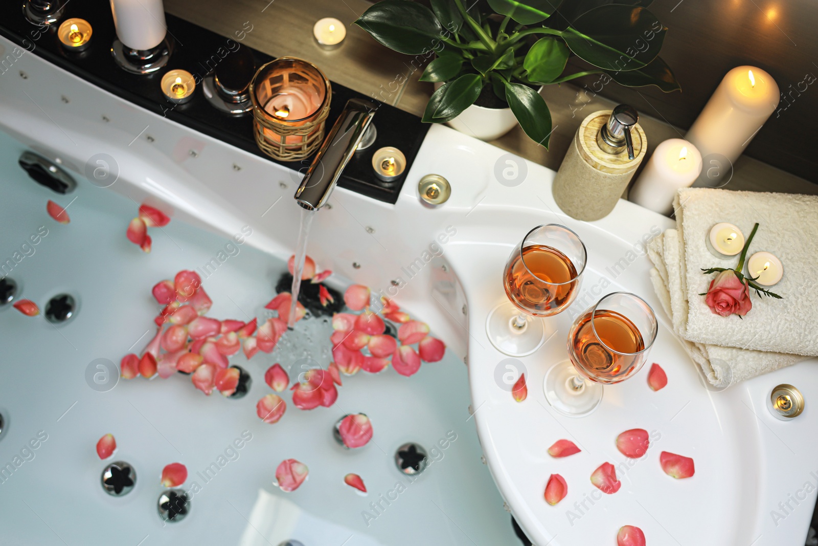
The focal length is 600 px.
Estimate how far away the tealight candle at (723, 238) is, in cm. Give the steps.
Edge pixels: (706, 240), (744, 240)
True size: about 4.9 cm
Apparent size = 744 - 706 = 38 px
Distance = focal length * true size / apparent size = 600 * 4.9 / 38 = 77.4 cm
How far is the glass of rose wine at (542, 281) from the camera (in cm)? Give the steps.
Edge pixels: (558, 224), (513, 355)
True size: about 17.9 cm
Apparent size = sqrt((558 - 513)^2 + (355 - 224)^2) = 139 px
Distance = focal length * true size / apparent size = 600 * 17.9 / 139 = 77.3 cm
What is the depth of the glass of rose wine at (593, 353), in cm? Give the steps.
Edge pixels: (545, 396), (651, 308)
True size: about 17.0 cm
Apparent size = sqrt((651 - 545)^2 + (396 - 308)^2) = 138 px
Distance = focal length * true size / apparent size = 600 * 17.0 / 138 = 73.9 cm
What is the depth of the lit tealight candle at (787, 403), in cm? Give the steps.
Edge pixels: (786, 383), (786, 419)
True size: about 4.5 cm
Apparent size = 419 - 383 = 36 px
Distance = focal length * true size / apparent size = 600 * 4.5 / 36 = 75.0 cm
